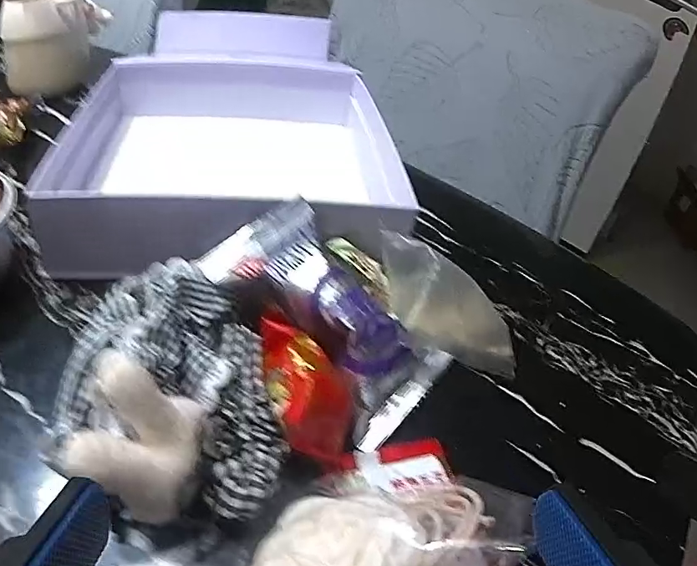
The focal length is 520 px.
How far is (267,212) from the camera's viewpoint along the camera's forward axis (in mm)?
267

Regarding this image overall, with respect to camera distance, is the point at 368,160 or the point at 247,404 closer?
the point at 247,404

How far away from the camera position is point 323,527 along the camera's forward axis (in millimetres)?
176

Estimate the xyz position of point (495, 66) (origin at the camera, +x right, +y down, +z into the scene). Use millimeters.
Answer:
(189, -279, 598)

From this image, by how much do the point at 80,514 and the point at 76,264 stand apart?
21.7 centimetres

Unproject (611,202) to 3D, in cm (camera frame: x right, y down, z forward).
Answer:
(87.4, -28.2, 153.8)

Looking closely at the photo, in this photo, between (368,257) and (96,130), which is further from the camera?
(96,130)

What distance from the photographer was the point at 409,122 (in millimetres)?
650

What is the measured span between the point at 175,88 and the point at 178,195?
0.721 feet

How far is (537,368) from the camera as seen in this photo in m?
0.291

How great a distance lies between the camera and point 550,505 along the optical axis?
0.323 ft

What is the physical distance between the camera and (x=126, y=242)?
0.265 m

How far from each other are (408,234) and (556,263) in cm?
15.6

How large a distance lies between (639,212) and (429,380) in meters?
2.355

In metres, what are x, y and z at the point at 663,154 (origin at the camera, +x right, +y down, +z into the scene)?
(1.549, -0.664, 2.126)

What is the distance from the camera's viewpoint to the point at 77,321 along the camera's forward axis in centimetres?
25.2

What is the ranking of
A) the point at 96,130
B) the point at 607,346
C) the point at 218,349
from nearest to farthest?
the point at 218,349 → the point at 607,346 → the point at 96,130

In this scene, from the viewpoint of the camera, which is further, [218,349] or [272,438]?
[218,349]

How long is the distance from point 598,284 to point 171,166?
1.125ft

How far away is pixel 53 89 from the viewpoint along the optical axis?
44.1 cm

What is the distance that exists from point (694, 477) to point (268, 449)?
15.8 cm

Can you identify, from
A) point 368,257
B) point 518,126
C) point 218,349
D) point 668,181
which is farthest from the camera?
point 668,181

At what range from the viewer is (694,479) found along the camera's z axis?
12.3 cm
